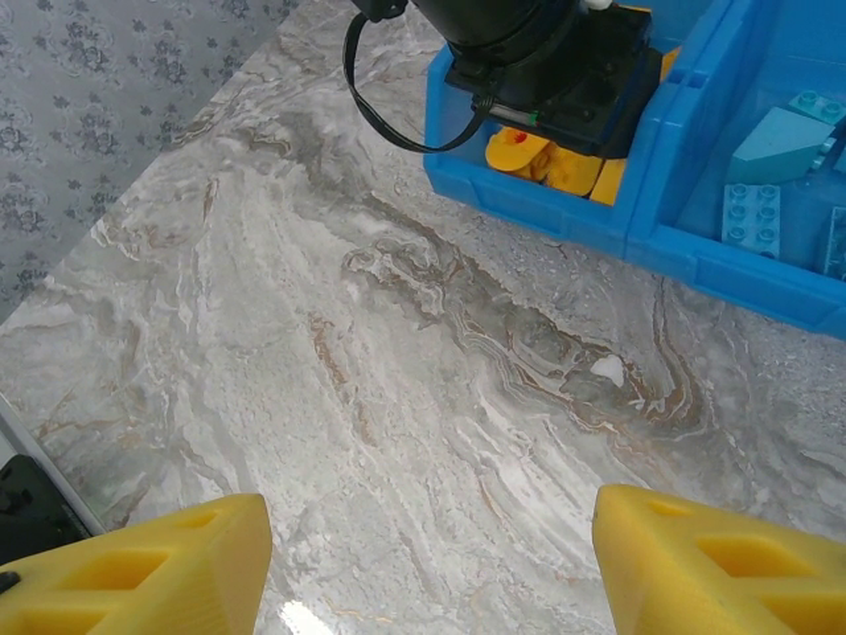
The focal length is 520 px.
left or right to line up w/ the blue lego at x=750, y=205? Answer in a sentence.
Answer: It's right for the blue lego at x=750, y=205.
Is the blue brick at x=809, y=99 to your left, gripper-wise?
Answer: No
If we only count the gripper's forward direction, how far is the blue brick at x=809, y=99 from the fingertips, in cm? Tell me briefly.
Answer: 28.7 centimeters.
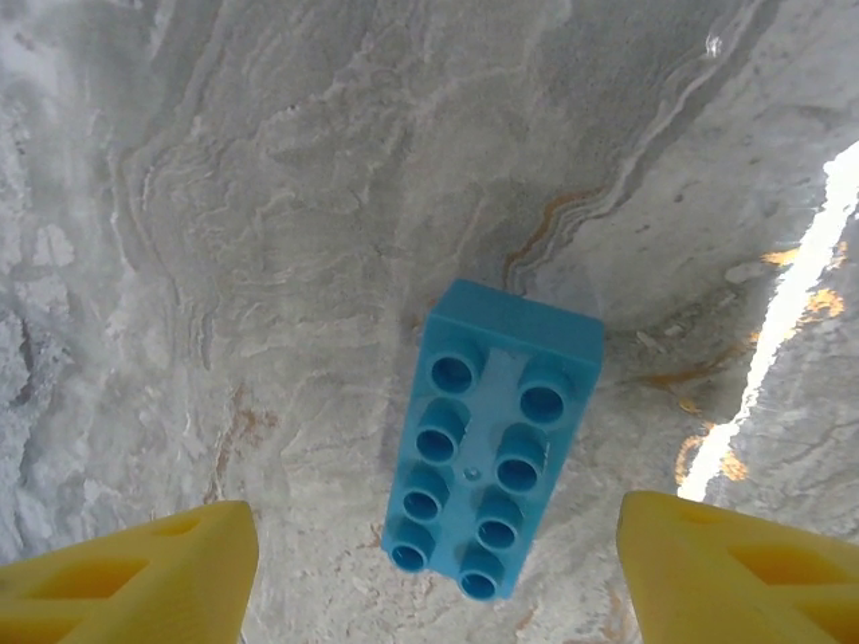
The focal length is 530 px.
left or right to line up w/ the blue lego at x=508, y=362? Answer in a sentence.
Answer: It's right for the blue lego.
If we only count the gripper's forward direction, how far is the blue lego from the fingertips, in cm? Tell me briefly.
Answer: 1.0 centimeters.
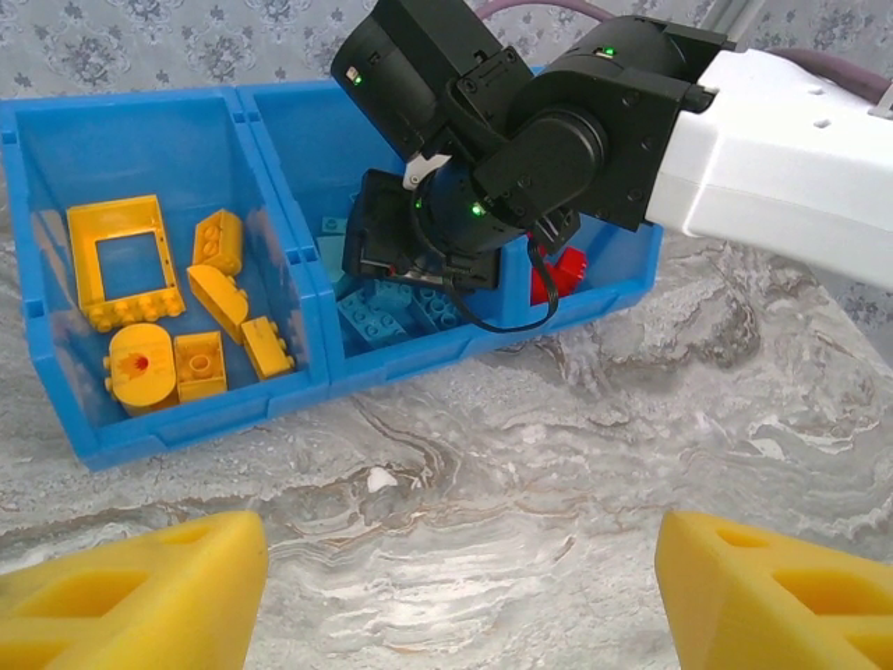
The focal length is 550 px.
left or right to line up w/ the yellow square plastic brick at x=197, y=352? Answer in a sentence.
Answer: It's left for the yellow square plastic brick at x=197, y=352.
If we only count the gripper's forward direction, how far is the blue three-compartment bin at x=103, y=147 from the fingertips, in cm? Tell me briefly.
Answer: 34.8 centimeters.
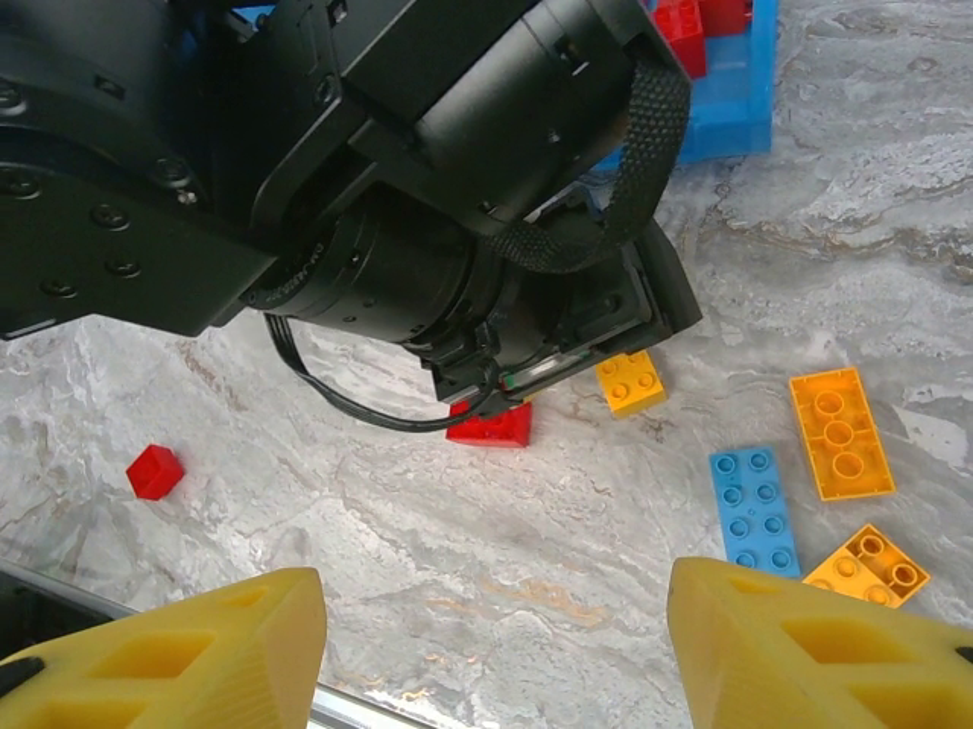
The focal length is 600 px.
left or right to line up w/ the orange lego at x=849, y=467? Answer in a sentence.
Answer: It's right for the orange lego at x=849, y=467.
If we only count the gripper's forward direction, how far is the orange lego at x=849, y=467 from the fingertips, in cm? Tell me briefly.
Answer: 16.5 centimeters.
